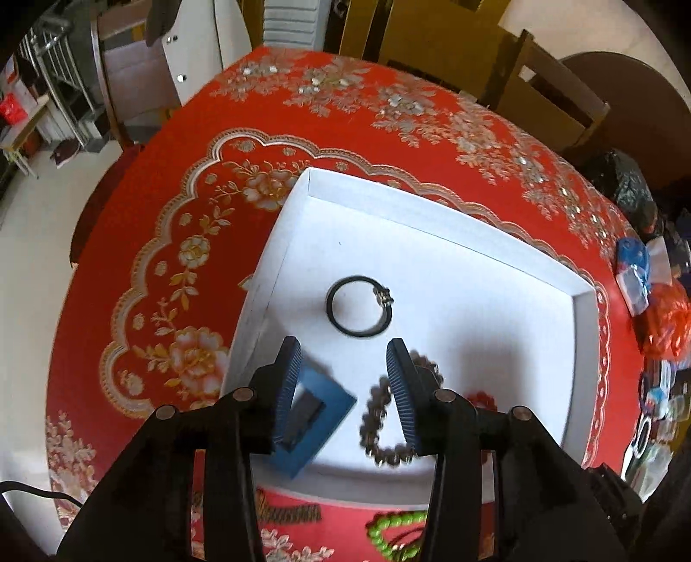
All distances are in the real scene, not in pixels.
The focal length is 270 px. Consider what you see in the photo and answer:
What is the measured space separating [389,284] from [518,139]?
36.6 cm

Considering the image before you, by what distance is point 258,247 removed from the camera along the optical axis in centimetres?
18.8

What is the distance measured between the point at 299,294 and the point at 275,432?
11.9 centimetres

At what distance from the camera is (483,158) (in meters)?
0.272

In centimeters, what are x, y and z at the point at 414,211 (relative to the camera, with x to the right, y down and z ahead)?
(5.6, -5.5, 19.6)

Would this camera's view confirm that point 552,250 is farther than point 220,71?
No

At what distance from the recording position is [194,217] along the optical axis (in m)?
0.187

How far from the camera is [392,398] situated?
0.541 ft

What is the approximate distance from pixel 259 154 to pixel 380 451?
0.259 meters

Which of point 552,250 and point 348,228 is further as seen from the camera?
point 552,250

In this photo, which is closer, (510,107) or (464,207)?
(464,207)

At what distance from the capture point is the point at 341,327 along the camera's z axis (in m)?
0.175

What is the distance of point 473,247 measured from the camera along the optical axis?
0.215 meters

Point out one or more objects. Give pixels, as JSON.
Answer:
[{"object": "black ring bracelet", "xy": [359, 306]}]

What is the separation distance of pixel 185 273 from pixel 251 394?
0.447 ft

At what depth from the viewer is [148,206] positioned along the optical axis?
0.183m

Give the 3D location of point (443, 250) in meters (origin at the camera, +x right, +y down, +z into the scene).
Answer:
(0.085, -0.027, 0.211)

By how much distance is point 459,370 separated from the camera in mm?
181
